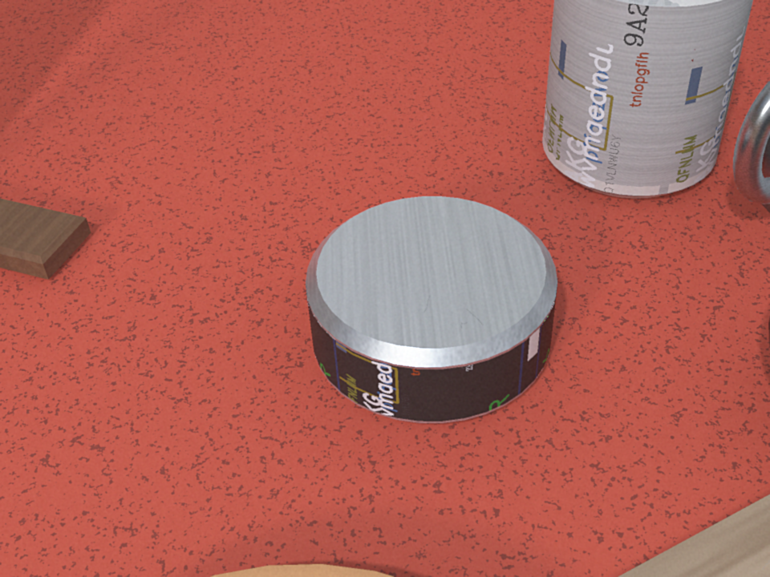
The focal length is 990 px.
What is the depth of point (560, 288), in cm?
37.3
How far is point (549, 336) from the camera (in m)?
0.333
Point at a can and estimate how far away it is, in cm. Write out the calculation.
Pixel: (431, 308)
Opposite edges: (309, 309), (554, 309)
Apparent size = 554 - 309 = 245 px
Real size ≈ 8.0 cm
Depth = focal length * real size / apparent size = 990 * 8.0 / 245 = 32.3 cm
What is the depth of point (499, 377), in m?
0.315
